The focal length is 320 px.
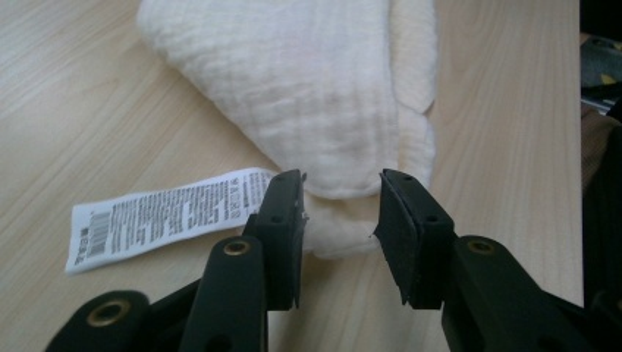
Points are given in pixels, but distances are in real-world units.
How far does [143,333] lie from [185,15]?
0.14 metres

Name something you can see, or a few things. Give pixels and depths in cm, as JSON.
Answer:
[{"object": "white care label", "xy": [165, 213], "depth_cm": 13.3}]

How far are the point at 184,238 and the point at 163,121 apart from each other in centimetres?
6.3

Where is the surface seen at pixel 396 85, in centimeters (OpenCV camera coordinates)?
(4.6, -4.7, 16.7)

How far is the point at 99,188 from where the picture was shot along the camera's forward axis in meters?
0.14

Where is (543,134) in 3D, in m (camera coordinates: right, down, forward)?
(0.127, -0.022, 0.171)

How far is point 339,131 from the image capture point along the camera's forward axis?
0.405 feet

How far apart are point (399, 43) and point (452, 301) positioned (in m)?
0.15

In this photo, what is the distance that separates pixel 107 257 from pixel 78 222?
0.02 m

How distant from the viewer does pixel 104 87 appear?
16.4 centimetres

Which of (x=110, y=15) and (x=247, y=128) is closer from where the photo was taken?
(x=247, y=128)

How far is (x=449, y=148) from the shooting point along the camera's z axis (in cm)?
16.0

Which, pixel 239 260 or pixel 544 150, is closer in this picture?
pixel 239 260

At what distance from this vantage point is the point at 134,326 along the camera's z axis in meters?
0.05

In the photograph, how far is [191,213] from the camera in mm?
134

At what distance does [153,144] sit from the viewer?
0.489 ft

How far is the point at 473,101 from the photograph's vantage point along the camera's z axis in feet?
0.58

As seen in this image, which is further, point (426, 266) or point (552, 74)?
point (552, 74)
